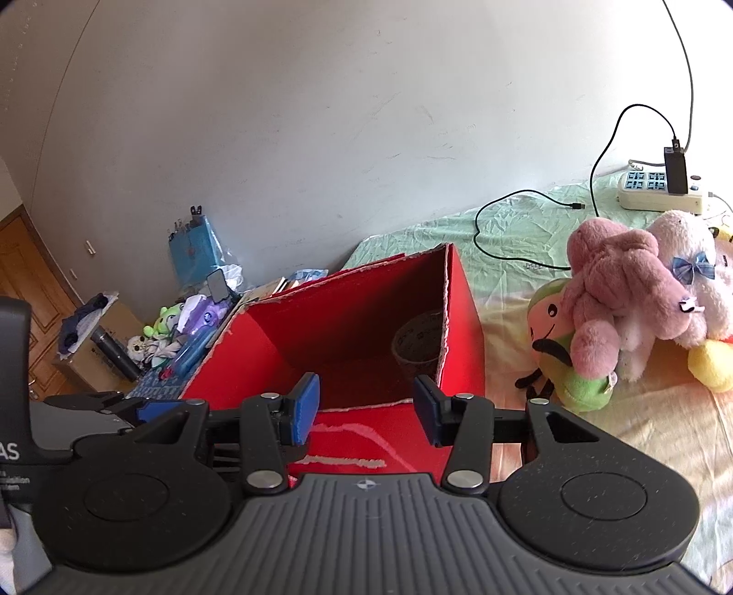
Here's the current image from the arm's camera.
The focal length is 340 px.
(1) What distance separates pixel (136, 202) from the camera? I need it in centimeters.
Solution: 101.3
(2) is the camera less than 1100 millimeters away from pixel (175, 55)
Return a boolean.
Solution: True
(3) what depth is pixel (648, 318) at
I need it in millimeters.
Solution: 173
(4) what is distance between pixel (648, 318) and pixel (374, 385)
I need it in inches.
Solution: 12.2
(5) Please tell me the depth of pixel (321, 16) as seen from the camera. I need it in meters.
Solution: 0.514
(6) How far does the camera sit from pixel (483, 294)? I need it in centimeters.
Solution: 45.1
